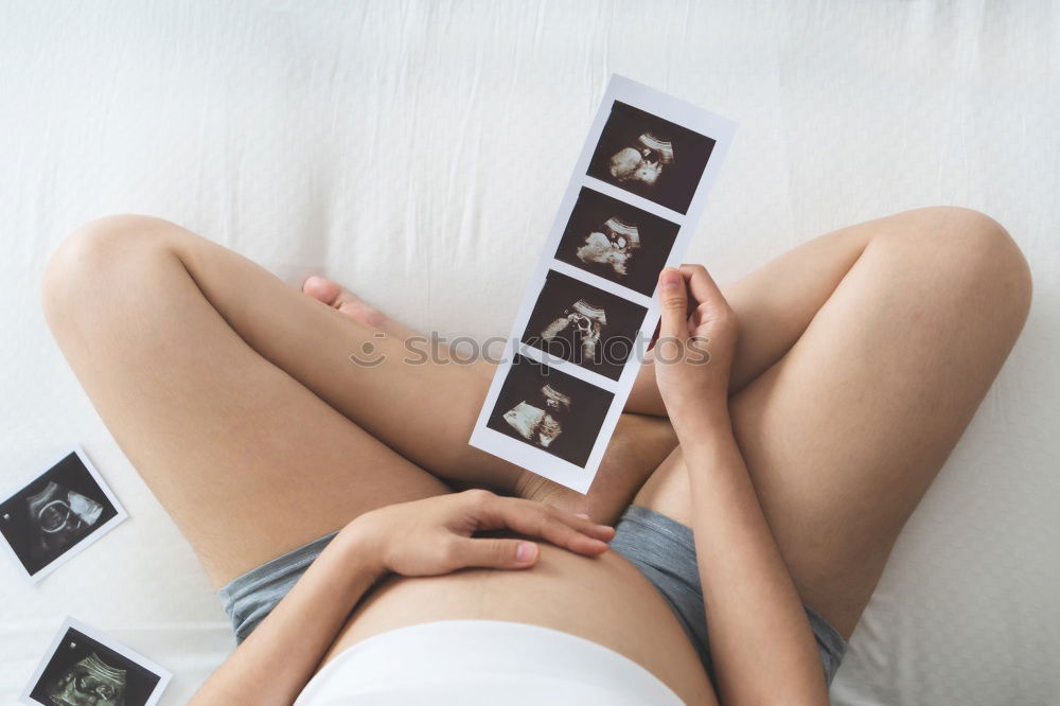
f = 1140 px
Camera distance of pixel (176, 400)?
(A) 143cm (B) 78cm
(B)

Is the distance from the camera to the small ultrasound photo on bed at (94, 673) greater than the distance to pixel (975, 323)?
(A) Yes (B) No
(A)

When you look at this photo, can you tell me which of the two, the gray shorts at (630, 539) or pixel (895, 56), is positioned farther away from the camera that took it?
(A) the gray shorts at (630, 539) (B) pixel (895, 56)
(B)

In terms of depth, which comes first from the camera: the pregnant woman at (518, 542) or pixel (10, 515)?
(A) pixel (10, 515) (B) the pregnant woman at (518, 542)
(B)

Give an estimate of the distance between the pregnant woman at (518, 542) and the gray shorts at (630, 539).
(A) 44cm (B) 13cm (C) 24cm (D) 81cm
(B)

